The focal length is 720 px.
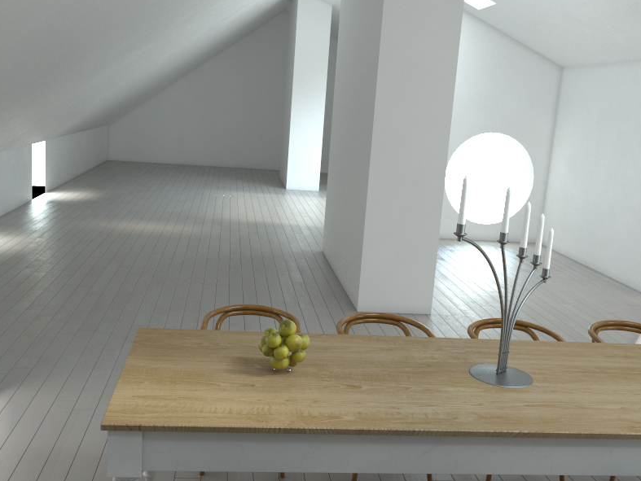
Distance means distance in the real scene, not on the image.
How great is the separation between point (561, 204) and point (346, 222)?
4.29 meters

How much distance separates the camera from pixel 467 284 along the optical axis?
809cm

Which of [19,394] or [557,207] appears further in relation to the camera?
[557,207]

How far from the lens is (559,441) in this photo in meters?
2.62

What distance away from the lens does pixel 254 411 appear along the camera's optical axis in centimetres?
255

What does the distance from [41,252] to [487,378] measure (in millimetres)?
6389

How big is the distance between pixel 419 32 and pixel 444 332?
8.57 ft

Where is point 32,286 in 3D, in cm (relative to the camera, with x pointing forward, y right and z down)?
(672, -270, 44)

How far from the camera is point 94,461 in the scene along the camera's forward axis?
3.68 meters

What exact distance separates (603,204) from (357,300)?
4.27 meters

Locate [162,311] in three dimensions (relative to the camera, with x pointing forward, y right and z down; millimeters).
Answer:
(6274, -1379, 618)

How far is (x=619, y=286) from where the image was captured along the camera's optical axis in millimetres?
8563

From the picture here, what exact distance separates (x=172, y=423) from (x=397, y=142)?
4.46 metres

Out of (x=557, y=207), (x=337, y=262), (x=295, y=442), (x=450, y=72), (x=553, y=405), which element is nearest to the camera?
(x=295, y=442)

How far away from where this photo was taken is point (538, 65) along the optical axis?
1053 centimetres

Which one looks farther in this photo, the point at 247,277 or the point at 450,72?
the point at 247,277

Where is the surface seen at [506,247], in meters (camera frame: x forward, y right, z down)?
(10.55, 2.70, 0.09)

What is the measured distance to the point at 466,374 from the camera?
3063 mm

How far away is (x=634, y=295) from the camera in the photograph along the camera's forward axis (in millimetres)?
8174

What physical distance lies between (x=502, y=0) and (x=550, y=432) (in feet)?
24.6

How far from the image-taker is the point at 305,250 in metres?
9.29

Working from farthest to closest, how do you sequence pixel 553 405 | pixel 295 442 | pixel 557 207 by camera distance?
1. pixel 557 207
2. pixel 553 405
3. pixel 295 442

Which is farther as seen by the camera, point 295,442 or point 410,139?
point 410,139
